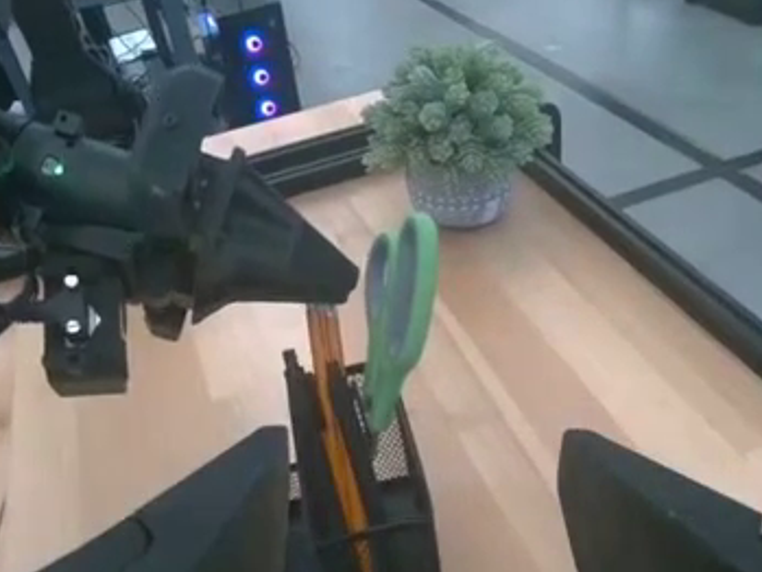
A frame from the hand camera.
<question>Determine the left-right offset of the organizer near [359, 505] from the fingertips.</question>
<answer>0.015 meters to the left</answer>
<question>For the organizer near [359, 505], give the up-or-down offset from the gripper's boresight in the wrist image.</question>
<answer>0.135 meters down</answer>
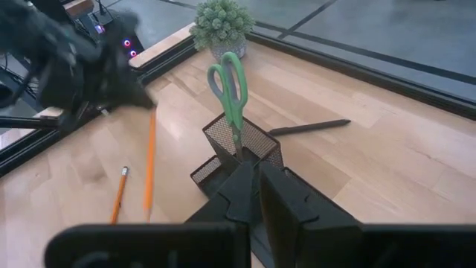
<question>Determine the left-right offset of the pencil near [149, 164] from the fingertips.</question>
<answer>0.179 meters to the left</answer>
